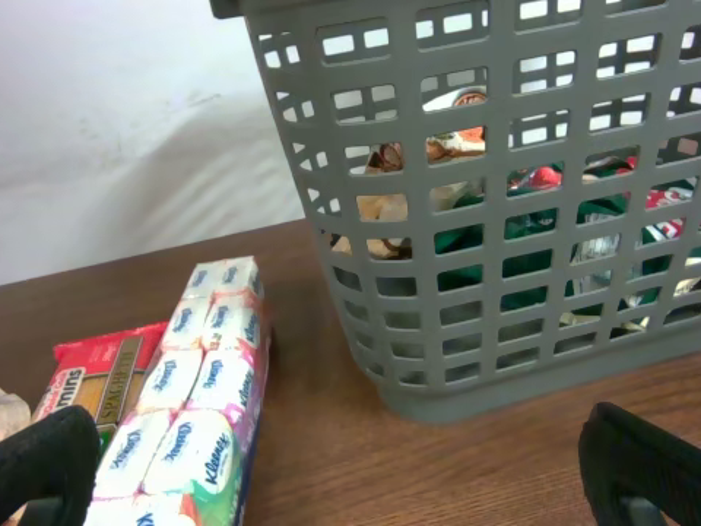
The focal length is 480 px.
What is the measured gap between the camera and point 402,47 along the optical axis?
165 millimetres

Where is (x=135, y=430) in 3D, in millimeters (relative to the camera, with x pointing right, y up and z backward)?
(-111, -86, -243)

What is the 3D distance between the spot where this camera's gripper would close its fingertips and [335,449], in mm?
222

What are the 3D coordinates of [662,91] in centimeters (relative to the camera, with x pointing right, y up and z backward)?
(12.5, 6.9, -18.6)

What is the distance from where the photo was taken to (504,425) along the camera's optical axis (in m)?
0.295

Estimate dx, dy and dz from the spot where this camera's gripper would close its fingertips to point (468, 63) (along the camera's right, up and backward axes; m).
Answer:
(0.042, 0.106, -0.074)

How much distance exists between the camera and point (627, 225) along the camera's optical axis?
8.82 inches

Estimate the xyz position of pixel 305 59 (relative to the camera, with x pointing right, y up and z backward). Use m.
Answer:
(-0.017, 0.076, -0.177)

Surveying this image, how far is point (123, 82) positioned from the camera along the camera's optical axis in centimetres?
51.7

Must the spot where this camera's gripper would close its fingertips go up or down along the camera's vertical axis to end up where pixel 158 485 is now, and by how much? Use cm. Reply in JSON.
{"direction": "down", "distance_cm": 6.6}

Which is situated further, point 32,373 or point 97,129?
point 97,129

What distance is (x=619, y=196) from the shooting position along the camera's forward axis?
24.0 cm

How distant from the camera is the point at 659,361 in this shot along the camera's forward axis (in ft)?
1.022

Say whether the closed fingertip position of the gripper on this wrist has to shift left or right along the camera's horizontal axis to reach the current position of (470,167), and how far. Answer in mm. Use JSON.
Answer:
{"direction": "right", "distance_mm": 49}

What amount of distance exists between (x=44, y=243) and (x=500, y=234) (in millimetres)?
576

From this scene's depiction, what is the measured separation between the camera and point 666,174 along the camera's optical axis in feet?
0.691

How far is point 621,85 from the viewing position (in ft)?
0.602

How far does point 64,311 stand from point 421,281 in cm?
45.0

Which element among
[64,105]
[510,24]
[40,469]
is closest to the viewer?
[40,469]

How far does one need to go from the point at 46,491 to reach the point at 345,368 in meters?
0.295

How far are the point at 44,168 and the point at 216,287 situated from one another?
336mm

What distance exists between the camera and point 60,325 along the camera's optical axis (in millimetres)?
489

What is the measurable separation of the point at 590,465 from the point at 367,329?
171 millimetres

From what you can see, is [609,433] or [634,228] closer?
[609,433]

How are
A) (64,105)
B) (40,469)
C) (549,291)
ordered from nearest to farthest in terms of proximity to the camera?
(40,469)
(549,291)
(64,105)

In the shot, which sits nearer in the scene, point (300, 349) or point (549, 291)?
point (549, 291)

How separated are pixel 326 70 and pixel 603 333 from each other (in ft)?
0.711
